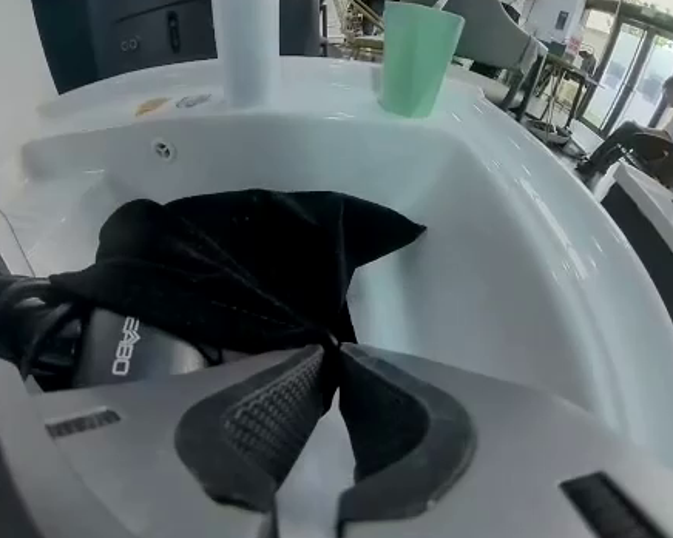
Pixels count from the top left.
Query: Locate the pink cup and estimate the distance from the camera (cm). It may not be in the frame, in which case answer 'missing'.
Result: missing
Query: Point to a white sink basin, then give the depth in cm. It may not be in the frame, in which case answer 'missing'.
Result: (530, 250), 10.9 cm
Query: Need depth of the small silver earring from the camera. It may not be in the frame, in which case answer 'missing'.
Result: missing
Query: Where in the image can you see a green cup? It may not be in the frame, in which case answer 'missing'.
Result: (420, 59)
Query: Calculate the distance from the point at (505, 204) to the point at (491, 367).
Result: 10.1 cm
Query: i need the depth for the white cup
It may not be in the frame, in which case answer 'missing'.
Result: 11.8 cm
